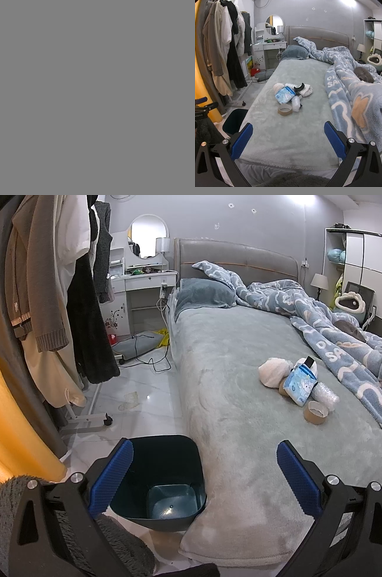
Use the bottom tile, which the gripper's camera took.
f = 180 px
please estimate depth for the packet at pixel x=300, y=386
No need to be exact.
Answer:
31 cm
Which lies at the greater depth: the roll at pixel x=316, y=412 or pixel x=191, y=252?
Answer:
pixel x=191, y=252
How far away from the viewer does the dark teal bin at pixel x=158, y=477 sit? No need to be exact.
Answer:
56 cm
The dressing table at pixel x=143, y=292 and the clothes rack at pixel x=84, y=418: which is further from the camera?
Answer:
the dressing table
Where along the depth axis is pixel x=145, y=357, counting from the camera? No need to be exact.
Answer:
142 cm
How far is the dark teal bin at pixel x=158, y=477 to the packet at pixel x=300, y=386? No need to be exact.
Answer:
52 cm
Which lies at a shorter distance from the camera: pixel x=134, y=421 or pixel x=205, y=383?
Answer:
pixel x=205, y=383
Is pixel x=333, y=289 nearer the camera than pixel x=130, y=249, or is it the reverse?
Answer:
pixel x=130, y=249
